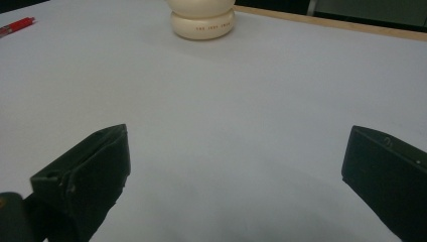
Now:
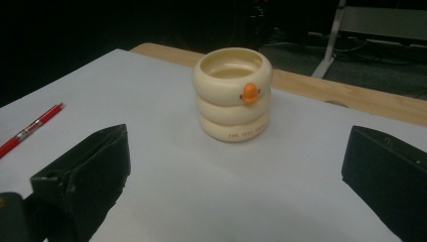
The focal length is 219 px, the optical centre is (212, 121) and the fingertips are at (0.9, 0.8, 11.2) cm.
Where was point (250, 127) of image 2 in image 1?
[216, 22]
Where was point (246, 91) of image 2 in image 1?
out of view
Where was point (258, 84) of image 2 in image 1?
out of view
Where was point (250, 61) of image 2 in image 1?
out of view
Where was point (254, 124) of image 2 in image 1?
[219, 19]
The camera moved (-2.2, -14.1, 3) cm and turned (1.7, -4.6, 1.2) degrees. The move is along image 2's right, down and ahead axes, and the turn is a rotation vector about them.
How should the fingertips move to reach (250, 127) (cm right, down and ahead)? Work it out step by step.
Match in image 1: (216, 22)
Lens distortion: small
Corrected for the turn = (216, 22) rotated by (-1.7, 4.6, -1.2) degrees = (231, 29)
Shift in y = 29 - 127 = -98 px
Pixels from centre = 29 - 121 = -92 px
Depth = (focal length * move down - pixels from centre * move ahead) / shift = (219 * (-14.1) - (-92) * 3) / (-98) = (-3087.9 - (-276)) / (-98) = -2811.9 / (-98) = 28.7 cm
Right of the camera = (x - centre x) * depth / focal length = (250 - 212) * 28.7 / 219 = 5.0 cm
Down from the camera = (y - centre y) * depth / focal length = (127 - 121) * 28.7 / 219 = 0.8 cm
Offset = (right, down, depth) - fingertips = (5.0, 0.8, 28.7) - (0.9, 0.8, 11.2) = (4.1, 0.0, 17.5) cm
Between the fingers? no
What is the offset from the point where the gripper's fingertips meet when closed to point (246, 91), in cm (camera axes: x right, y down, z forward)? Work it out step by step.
Match in image 1: out of view, so can't triangulate
Estimated depth: about 24.2 cm
Right of the camera = (x - centre x) * depth / focal length = (246 - 212) * 24.2 / 219 = 3.8 cm
Down from the camera = (y - centre y) * depth / focal length = (91 - 121) * 24.2 / 219 = -3.3 cm
Offset = (right, down, depth) - fingertips = (3.8, -3.3, 24.2) - (0.9, 0.8, 11.2) = (2.9, -4.1, 13.0) cm
Between the fingers? no
